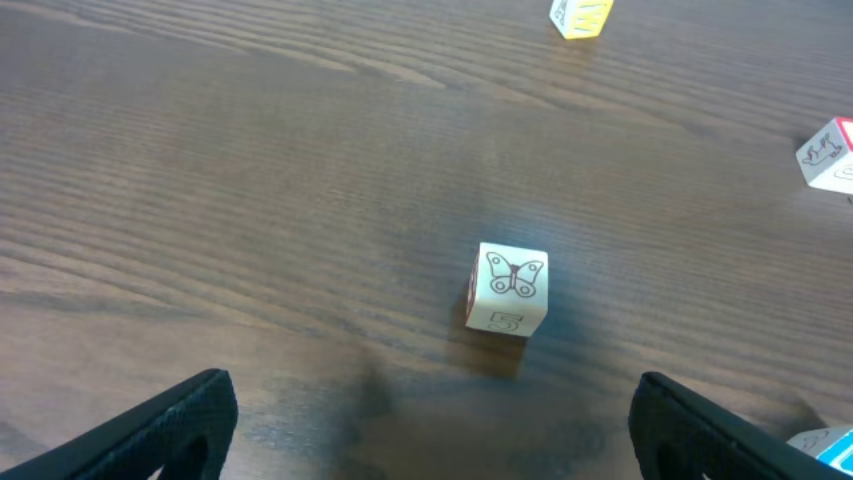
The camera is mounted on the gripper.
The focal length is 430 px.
- sideways move to the butterfly block at x=508, y=284: right: 0.03 m
- the butterfly block at x=508, y=284 forward separation from fingertips along the gripper's pointing direction: 0.08 m
